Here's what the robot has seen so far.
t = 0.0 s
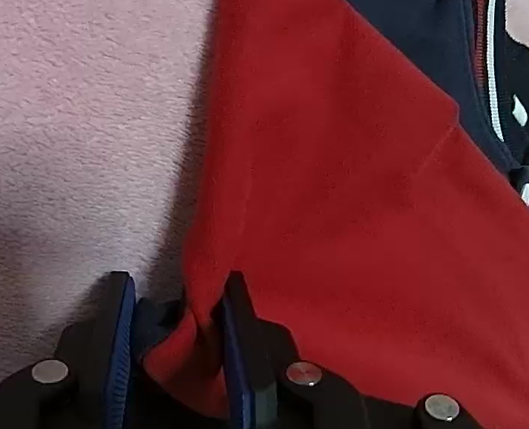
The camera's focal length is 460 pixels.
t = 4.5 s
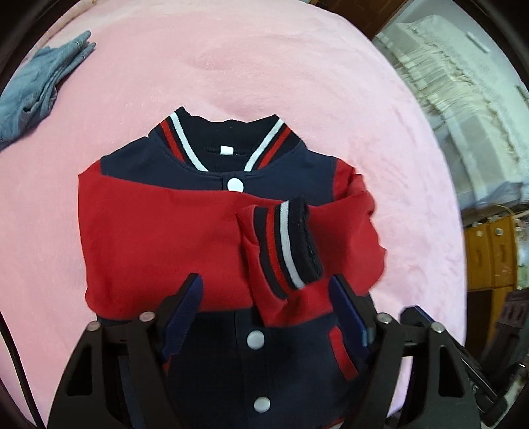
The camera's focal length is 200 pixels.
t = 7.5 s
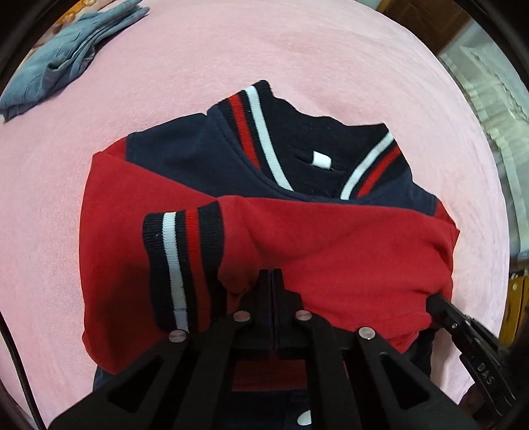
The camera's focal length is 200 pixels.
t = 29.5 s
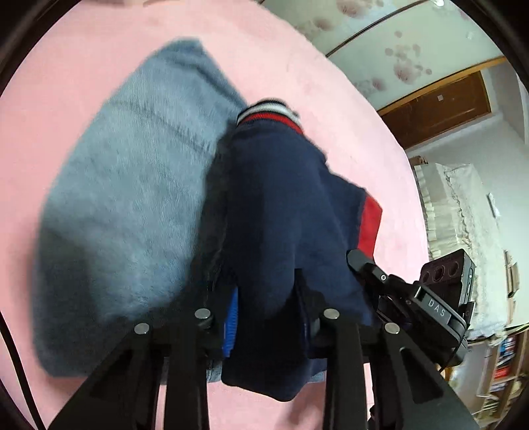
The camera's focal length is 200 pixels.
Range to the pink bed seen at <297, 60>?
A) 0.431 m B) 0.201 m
A

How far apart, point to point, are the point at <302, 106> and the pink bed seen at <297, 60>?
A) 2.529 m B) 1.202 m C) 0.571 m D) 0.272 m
D

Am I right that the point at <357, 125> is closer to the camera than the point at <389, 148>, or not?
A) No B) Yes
B

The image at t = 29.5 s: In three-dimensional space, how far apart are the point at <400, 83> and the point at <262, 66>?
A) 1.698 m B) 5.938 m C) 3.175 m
A

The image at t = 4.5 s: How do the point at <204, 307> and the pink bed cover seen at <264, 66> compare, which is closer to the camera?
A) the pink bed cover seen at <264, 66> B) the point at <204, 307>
B

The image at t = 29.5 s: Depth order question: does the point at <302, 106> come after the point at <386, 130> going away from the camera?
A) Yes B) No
B

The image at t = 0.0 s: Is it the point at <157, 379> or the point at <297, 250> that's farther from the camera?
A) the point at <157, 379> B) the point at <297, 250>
B

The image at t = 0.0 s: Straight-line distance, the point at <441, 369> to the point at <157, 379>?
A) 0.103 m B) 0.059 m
A

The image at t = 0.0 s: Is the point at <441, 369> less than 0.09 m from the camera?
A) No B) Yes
A

